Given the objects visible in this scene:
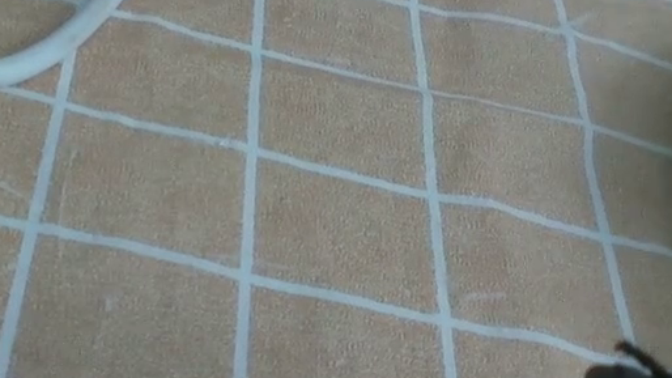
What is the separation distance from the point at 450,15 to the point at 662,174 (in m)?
0.08

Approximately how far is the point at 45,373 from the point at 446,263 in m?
0.11

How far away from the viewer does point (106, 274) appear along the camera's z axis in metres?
0.24

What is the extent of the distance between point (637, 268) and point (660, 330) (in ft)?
0.06

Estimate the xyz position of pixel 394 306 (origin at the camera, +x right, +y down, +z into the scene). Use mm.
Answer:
(13, 27, 273)

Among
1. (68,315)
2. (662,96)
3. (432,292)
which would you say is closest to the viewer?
(68,315)

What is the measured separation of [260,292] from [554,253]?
85 mm

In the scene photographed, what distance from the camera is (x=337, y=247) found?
10.94 inches

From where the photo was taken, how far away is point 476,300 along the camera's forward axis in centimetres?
28.5

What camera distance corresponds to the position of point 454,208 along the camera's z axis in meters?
0.30

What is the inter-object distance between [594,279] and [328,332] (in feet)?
0.26

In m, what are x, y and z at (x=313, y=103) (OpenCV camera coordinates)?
(-0.006, -0.022, 0.308)

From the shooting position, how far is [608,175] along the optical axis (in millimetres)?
335

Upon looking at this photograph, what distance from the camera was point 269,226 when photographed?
0.27m

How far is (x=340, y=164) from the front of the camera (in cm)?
29.7

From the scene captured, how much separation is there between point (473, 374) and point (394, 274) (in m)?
0.03

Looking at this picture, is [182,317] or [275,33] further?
[275,33]

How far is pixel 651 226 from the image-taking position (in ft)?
1.07

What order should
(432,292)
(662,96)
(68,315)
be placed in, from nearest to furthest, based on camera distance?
(68,315), (432,292), (662,96)

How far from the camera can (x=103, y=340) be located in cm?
23.2

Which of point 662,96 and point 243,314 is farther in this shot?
point 662,96

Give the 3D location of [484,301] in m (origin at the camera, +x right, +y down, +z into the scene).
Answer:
(0.035, 0.026, 0.285)

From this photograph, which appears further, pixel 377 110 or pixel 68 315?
pixel 377 110
